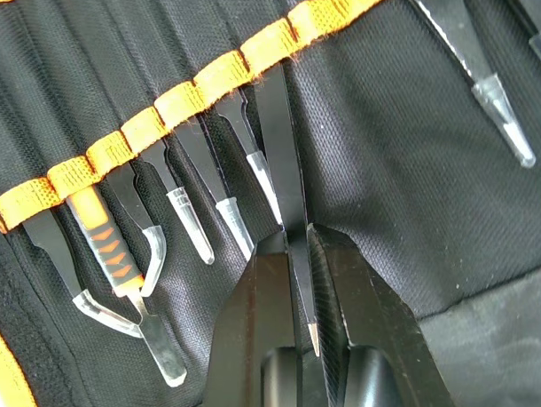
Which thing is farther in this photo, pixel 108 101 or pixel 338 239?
pixel 108 101

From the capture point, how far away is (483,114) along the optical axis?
0.09 m

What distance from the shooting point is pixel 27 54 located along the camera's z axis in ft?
0.36

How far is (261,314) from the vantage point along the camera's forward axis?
0.06 metres

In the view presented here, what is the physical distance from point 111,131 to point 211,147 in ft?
0.11

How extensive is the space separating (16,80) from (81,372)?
0.10 metres

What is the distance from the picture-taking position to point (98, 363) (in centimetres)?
11.9

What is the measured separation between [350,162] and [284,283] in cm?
4.5

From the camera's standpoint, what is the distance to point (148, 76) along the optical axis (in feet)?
0.35

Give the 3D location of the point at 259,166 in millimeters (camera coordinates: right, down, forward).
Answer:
(-3, -11, 103)

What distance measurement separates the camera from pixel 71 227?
11.6cm

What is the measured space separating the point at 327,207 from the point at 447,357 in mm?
59

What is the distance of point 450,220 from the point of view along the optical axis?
10.0 centimetres

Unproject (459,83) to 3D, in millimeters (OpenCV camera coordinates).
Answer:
(50, -32, 93)

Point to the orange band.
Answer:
(203,80)

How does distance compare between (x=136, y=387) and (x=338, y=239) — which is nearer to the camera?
(x=338, y=239)

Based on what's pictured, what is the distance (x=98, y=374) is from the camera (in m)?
0.12
